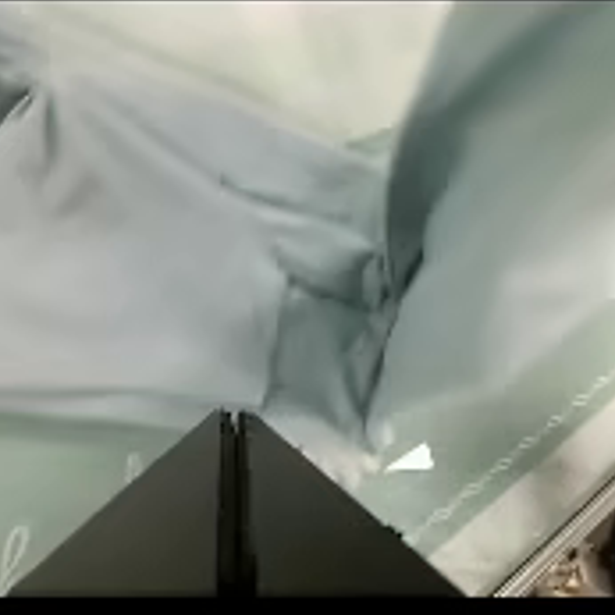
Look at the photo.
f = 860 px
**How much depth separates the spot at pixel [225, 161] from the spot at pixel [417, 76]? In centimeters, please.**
10 cm

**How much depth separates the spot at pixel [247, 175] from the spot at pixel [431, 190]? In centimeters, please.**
8 cm

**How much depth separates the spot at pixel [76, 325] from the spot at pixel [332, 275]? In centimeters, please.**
10 cm

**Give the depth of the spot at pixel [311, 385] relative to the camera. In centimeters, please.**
48 cm

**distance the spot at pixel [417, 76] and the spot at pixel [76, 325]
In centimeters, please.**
28 cm

